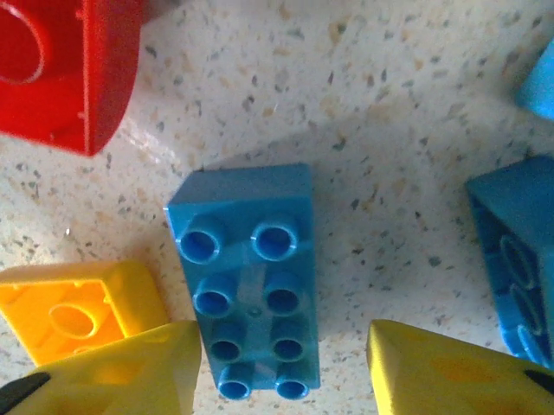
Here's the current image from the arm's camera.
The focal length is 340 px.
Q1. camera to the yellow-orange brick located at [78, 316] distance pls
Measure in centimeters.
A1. 9.0 cm.

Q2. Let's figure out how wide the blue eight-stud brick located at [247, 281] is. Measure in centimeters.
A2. 3.0 cm.

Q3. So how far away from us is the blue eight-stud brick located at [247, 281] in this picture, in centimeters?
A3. 8.0 cm.

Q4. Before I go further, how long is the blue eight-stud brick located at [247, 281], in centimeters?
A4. 6.2 cm.

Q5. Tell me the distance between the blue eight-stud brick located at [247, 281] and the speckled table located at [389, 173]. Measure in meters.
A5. 0.045 m.

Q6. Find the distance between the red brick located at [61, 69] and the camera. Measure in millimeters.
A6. 58 mm.

